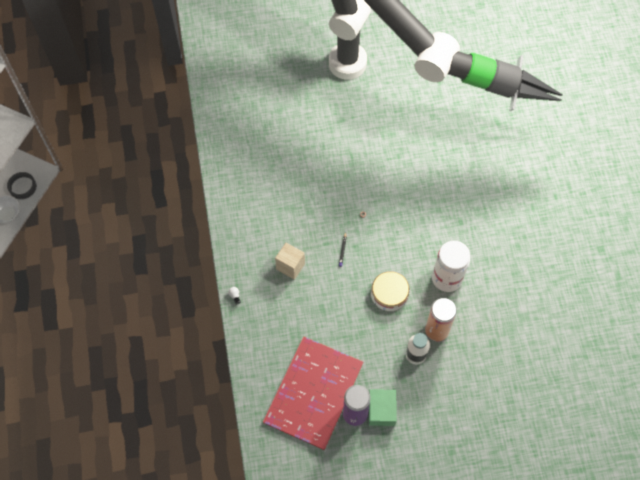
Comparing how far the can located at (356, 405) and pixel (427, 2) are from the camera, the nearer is the can located at (356, 405).
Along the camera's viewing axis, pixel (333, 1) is 2.2 meters out.
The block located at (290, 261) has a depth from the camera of 2.1 meters.
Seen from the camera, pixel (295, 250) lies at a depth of 2.1 meters.
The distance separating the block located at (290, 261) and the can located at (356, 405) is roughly 0.4 meters.
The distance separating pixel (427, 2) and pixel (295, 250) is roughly 0.8 meters.
